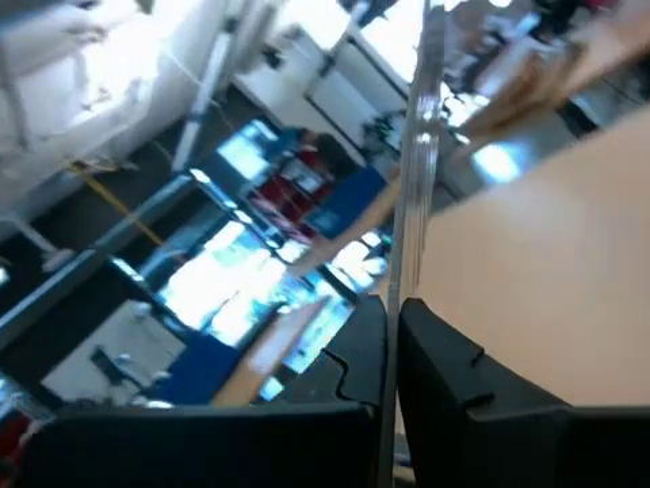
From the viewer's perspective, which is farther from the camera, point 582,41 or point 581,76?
point 582,41

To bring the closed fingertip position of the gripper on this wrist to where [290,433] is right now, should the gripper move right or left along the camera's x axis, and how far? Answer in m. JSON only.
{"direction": "left", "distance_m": 0.020}

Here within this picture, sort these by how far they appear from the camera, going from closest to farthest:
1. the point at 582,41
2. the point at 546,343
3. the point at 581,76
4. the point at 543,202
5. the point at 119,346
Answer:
1. the point at 546,343
2. the point at 543,202
3. the point at 581,76
4. the point at 582,41
5. the point at 119,346

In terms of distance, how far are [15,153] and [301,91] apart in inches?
99.81

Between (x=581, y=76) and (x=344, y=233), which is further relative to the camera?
(x=344, y=233)

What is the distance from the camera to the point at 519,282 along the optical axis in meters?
0.718

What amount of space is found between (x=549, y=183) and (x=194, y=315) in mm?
4239

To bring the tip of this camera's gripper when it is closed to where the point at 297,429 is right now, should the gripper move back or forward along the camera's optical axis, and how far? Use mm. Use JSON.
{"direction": "back", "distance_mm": 74}

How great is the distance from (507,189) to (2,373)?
15.028 ft

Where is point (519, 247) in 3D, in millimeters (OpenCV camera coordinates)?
(370, 6, 811)

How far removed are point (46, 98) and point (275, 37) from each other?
2.226 metres

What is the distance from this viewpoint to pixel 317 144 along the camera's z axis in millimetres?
4600

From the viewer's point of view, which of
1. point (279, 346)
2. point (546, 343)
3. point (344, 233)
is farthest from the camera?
point (344, 233)

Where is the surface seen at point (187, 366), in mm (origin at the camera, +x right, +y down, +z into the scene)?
(-751, 674, 2463)

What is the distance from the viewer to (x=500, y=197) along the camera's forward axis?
3.557 feet

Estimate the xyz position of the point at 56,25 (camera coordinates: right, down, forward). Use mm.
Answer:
(-1601, -1307, 2691)

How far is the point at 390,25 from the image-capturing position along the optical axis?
164.83 inches

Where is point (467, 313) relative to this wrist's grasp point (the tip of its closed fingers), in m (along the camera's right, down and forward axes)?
(0.241, 0.108, 0.669)

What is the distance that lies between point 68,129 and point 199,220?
154.4cm

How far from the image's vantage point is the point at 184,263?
15.422ft

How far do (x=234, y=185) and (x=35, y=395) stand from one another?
2656mm

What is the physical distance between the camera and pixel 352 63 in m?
4.363

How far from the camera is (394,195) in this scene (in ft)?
9.265

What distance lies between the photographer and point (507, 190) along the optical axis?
3.542 ft

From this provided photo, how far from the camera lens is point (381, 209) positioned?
9.349 ft

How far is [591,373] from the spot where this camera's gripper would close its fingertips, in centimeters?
46.3

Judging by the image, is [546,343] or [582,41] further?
[582,41]
